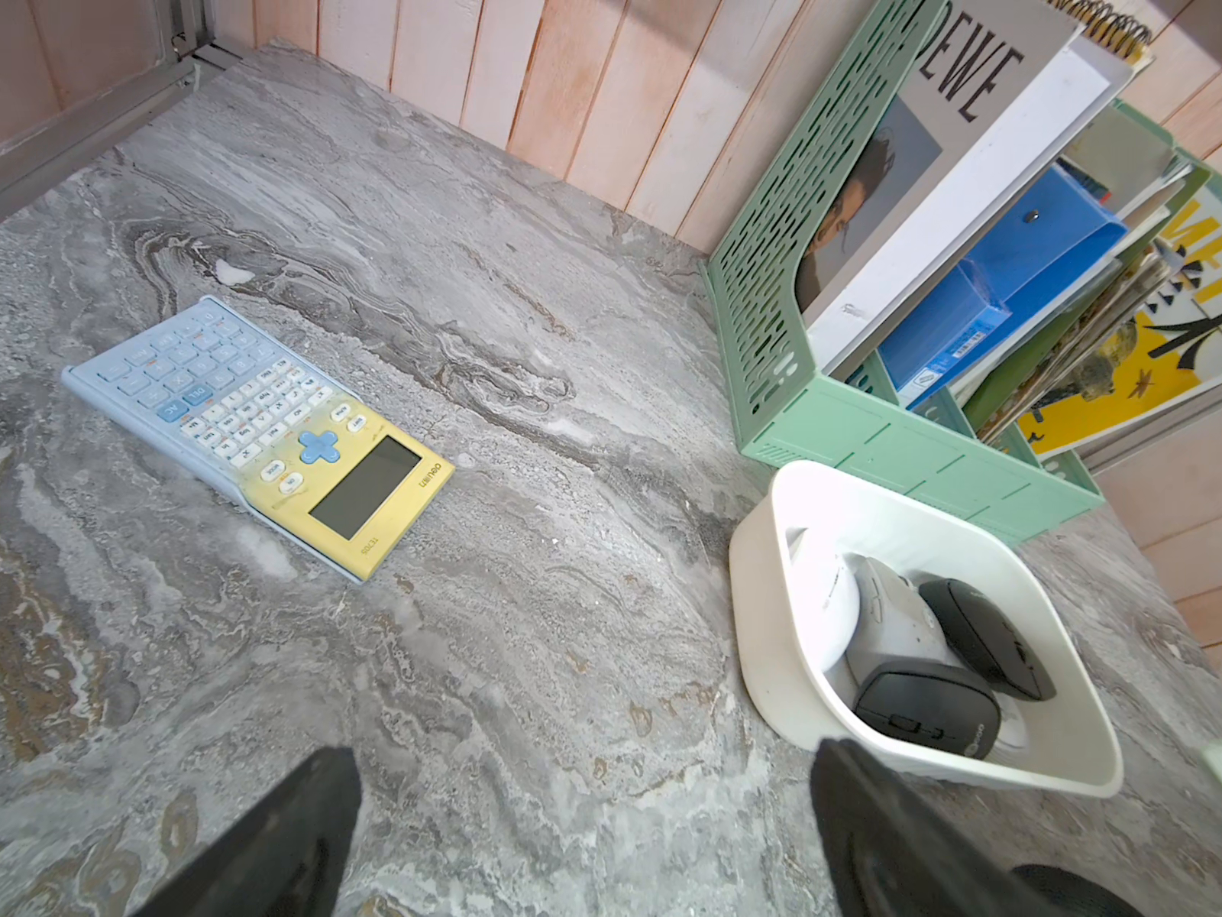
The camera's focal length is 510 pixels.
Input: Any idea how wide the yellow-and-blue calculator is?
Output: 7.9 centimeters
Input: Need to know how long the yellow-and-blue calculator is before moving on.
Output: 15.9 centimeters
Input: Straight-line distance, the black mouse located at x=977, y=628 to the yellow-and-blue calculator located at x=203, y=387?
Output: 47.5 centimeters
